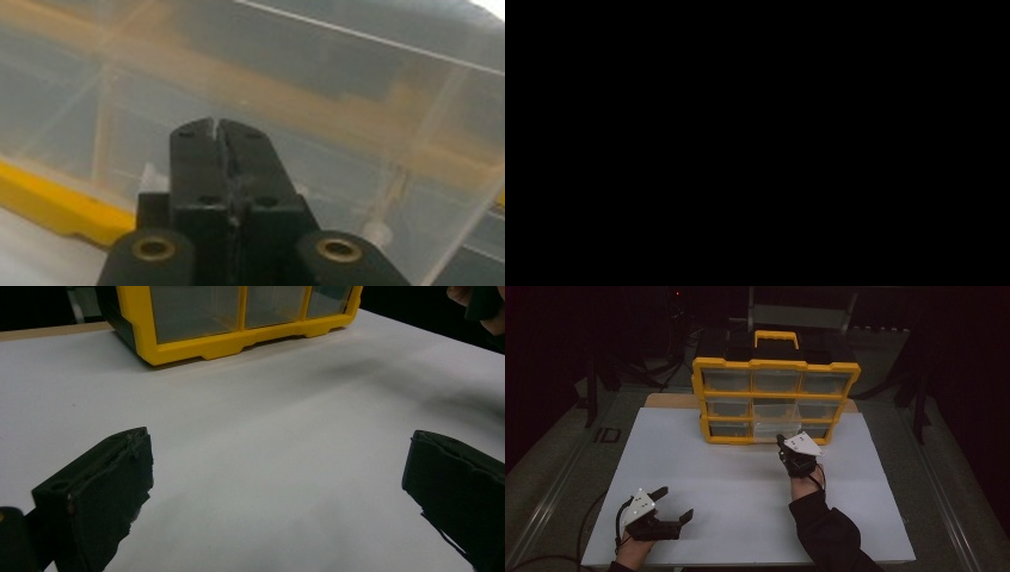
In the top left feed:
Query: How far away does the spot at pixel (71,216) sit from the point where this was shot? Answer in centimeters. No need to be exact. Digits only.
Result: 25
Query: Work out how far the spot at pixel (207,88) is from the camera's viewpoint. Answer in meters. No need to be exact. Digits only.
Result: 0.14
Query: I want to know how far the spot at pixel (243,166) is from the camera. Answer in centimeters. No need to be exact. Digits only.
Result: 9
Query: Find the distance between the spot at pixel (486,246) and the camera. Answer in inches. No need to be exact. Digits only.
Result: 8
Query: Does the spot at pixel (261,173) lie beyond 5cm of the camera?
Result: Yes
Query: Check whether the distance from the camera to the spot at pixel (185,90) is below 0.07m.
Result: No
